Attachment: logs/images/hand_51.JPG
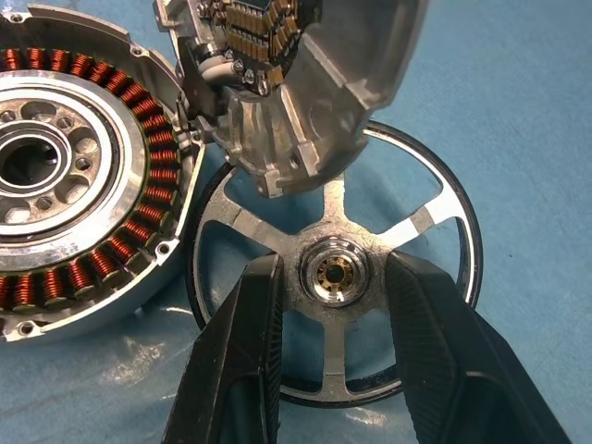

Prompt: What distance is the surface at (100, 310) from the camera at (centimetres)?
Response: 9.2

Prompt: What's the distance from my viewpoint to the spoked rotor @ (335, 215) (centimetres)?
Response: 10.0

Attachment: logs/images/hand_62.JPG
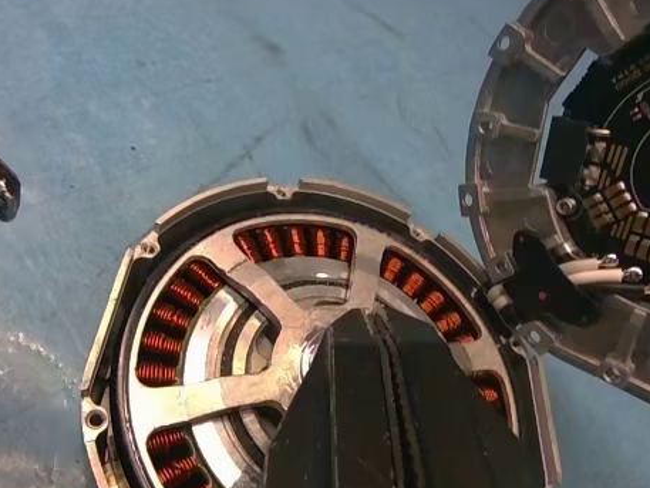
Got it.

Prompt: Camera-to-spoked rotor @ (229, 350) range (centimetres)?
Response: 10.6

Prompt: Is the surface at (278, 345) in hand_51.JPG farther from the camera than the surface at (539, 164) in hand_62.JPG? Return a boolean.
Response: false

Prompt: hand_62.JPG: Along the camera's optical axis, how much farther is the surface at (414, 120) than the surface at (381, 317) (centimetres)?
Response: 12.3

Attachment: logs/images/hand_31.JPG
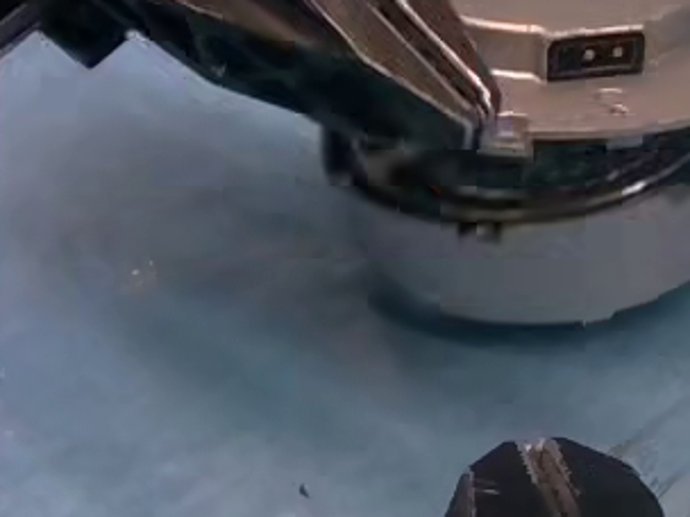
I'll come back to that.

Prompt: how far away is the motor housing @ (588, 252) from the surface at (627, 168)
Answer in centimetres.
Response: 1.6

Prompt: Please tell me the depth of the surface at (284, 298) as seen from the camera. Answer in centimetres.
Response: 20.8

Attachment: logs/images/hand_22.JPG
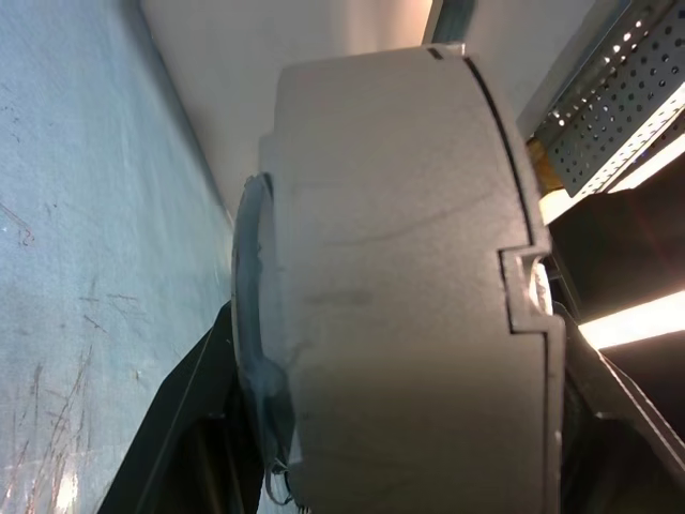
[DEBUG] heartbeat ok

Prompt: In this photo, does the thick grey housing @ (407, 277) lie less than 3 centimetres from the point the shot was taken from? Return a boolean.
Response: false

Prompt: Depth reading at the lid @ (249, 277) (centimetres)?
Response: 6.8

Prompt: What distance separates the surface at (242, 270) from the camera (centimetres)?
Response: 7.0

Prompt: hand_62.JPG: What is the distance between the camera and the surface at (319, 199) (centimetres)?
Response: 13.3

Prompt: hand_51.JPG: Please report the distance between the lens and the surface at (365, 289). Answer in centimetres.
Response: 9.6

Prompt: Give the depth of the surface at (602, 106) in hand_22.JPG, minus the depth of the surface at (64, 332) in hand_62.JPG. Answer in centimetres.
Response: 56.8

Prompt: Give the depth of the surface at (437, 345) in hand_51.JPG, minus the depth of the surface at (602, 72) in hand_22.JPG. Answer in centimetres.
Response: -59.6

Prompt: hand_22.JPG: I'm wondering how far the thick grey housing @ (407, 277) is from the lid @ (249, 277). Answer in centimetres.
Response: 2.6

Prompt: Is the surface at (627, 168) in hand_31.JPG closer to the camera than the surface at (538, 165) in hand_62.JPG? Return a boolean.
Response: false

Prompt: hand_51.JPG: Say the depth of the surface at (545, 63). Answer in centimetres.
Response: 20.2

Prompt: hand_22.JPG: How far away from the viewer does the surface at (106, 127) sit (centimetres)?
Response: 31.0

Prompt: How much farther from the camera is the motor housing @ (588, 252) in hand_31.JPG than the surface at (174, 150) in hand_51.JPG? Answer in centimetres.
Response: 4.8

